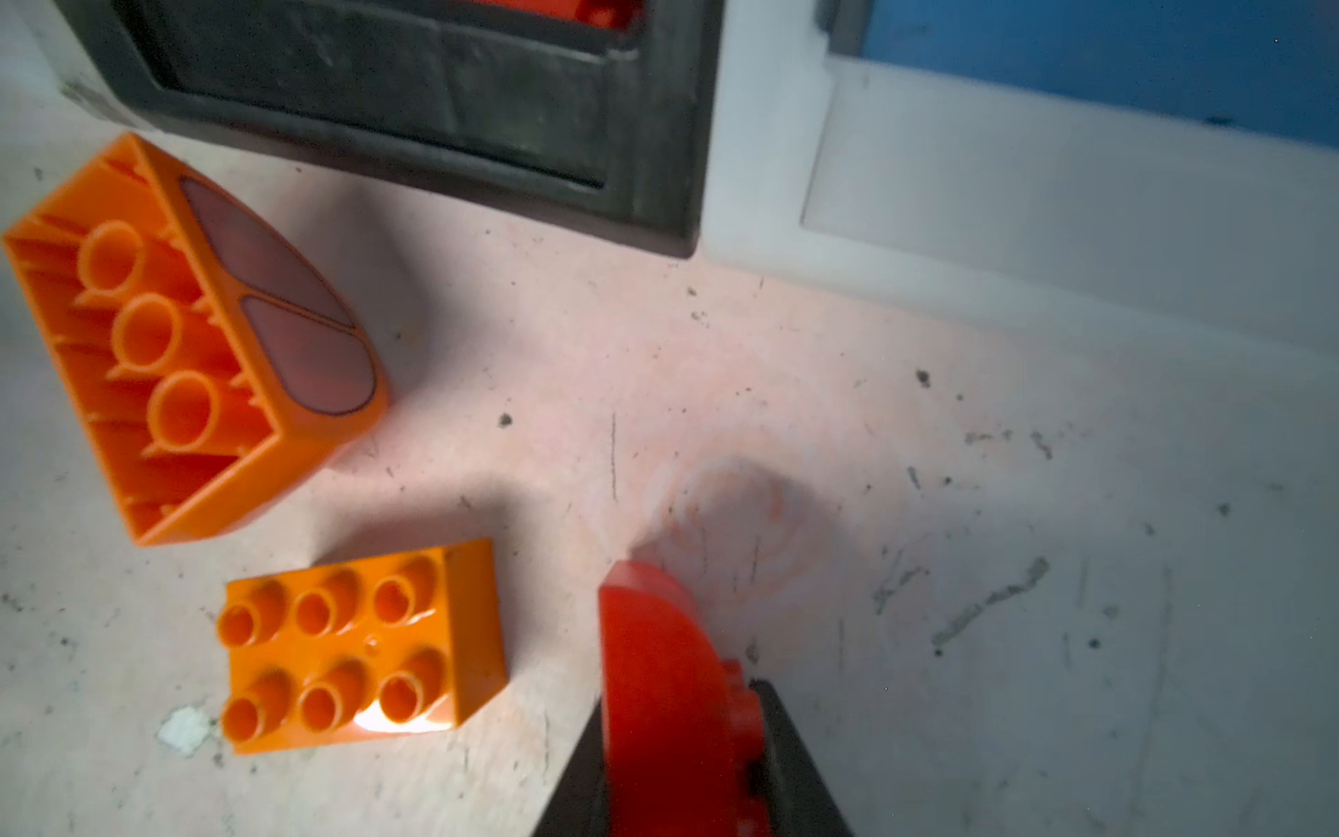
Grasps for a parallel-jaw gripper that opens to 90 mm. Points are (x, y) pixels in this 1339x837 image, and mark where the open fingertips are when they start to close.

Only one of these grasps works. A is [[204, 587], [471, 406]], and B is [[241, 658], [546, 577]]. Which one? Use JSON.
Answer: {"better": "B", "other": "slips"}

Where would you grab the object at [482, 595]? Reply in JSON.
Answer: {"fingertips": [[227, 663], [564, 590]]}

